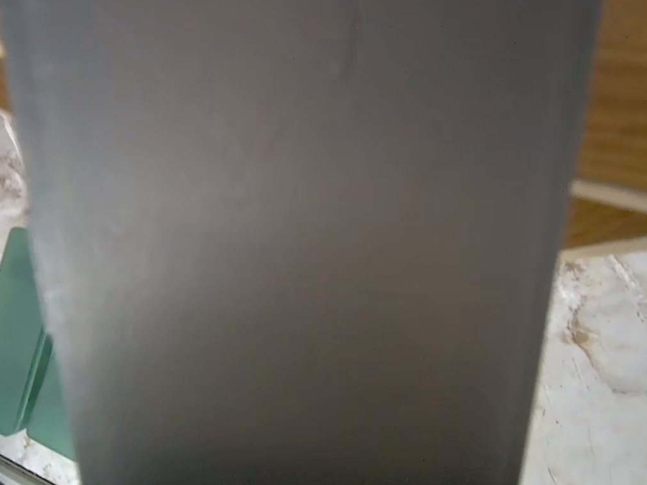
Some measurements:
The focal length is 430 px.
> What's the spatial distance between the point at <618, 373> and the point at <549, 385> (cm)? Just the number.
5.9
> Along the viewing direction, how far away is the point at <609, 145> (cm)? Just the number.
10.0
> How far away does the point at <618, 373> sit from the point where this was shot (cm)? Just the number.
39.1
